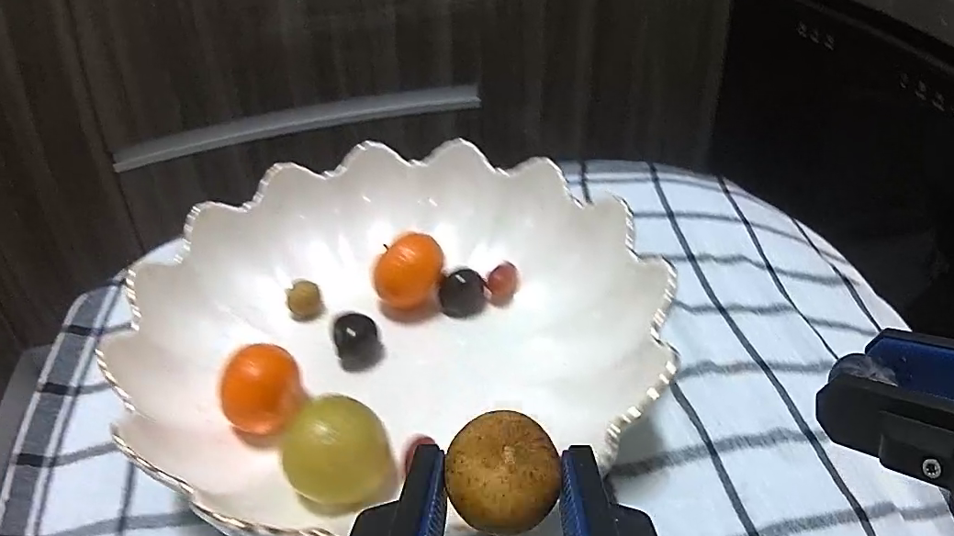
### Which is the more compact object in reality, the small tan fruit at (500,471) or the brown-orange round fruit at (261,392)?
The small tan fruit.

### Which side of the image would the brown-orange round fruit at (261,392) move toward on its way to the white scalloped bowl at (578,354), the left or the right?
Right.

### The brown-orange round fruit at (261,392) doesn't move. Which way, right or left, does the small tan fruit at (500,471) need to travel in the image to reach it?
Left.

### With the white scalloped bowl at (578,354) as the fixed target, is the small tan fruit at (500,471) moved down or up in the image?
Up.

